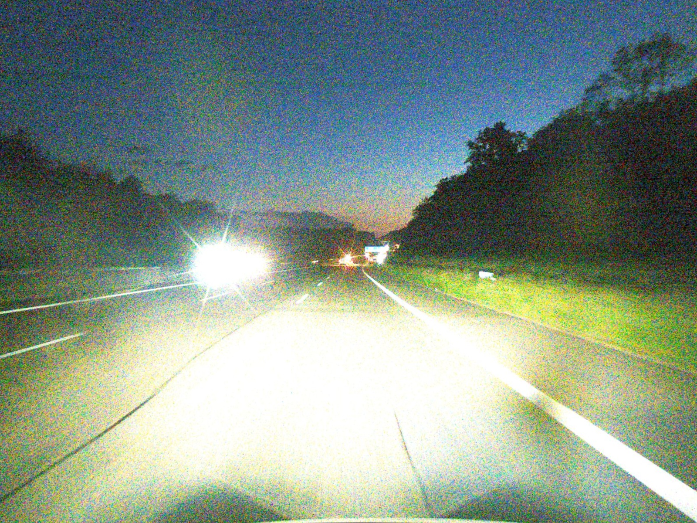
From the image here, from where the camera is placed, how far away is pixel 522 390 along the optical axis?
862 cm

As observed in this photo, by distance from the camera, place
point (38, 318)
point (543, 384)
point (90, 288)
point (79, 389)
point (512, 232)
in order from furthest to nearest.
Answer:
point (512, 232), point (90, 288), point (38, 318), point (543, 384), point (79, 389)

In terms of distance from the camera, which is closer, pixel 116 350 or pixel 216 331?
pixel 116 350

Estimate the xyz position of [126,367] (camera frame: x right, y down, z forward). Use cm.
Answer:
(-315, 143, 1003)

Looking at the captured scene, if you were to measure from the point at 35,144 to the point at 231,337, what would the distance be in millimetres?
71863

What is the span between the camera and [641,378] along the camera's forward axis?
31.8ft

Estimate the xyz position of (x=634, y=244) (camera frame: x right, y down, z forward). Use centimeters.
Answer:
(1019, -59, 2486)

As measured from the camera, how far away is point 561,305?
18478mm

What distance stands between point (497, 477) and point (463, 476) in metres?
0.25

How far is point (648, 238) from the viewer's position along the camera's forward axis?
2320 cm

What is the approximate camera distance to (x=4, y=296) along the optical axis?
74.2 ft

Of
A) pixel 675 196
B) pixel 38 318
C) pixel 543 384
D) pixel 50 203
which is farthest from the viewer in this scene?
pixel 50 203

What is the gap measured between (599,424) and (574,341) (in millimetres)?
7663

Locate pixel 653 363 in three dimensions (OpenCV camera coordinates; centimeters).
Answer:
(490, 156, 1121)

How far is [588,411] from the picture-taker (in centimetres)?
752

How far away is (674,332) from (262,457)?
30.1ft

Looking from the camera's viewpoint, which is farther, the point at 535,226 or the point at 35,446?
the point at 535,226

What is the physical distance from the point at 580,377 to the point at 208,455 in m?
5.97

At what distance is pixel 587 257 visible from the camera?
28481 mm

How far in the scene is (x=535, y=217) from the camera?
39319mm

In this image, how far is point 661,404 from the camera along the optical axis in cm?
792

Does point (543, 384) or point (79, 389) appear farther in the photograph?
point (543, 384)

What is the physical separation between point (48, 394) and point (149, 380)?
1352 mm
